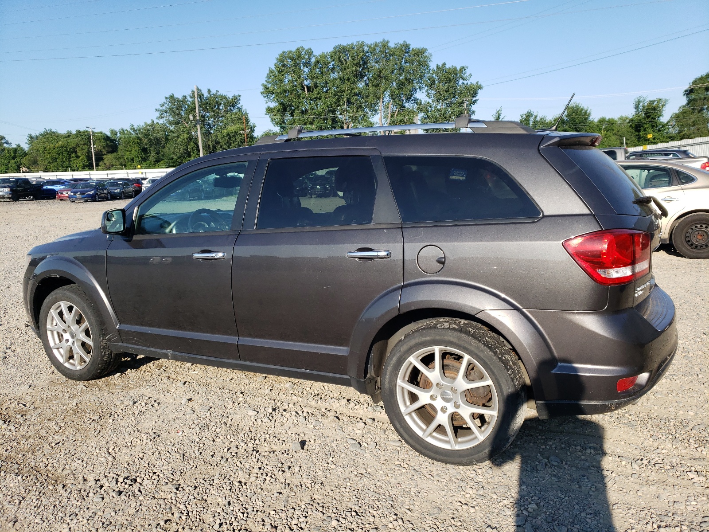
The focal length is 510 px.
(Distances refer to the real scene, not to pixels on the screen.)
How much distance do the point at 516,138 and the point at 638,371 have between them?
142 centimetres

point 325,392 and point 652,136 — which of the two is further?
point 652,136

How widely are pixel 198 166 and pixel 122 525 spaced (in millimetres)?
2433

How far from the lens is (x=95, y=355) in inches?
163

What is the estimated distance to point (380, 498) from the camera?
268 cm

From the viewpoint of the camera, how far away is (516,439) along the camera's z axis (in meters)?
3.25

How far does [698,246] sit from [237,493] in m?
9.45

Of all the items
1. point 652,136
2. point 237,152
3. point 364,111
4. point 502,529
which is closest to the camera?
point 502,529

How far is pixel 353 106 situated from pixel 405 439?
6992cm

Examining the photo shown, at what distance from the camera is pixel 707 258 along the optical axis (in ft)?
29.7

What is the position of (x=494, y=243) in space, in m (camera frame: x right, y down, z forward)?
(0.76, -0.12, 2.72)

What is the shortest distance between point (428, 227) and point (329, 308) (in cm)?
80

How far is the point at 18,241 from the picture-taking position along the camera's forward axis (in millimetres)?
14070

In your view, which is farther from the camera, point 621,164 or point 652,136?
point 652,136

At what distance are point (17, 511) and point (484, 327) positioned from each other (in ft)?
8.77

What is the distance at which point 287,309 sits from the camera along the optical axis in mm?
3297

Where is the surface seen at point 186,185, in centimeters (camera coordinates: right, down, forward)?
(-130, -63, 391)

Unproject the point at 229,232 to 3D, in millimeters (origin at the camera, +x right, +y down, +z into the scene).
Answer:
(-882, -237, 3572)

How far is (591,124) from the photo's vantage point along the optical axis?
232ft

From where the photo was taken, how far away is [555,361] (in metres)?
2.65

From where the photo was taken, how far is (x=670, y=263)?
8773mm

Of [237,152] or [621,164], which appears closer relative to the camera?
[237,152]

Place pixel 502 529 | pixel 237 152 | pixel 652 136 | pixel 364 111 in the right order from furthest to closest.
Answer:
pixel 364 111
pixel 652 136
pixel 237 152
pixel 502 529
